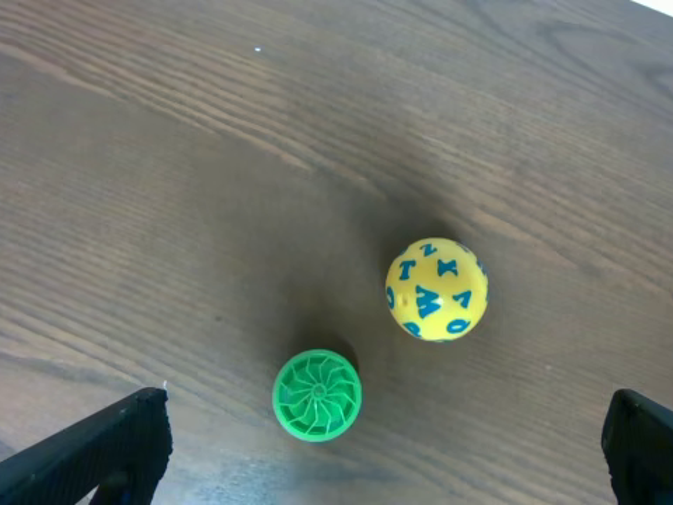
Query: Seen by the camera, which item is not farther left, the green ribbed disc or the yellow ball?
1: the yellow ball
2: the green ribbed disc
Result: 1
Query: To help a person at the camera spot the green ribbed disc, should I tell them it's right or left of the yellow ball?
1: right
2: left
Result: 2
Query: Cropping in from just one edge, from which edge, bottom or top, would the yellow ball survive longer than the green ribbed disc?
1: top
2: bottom
Result: 2
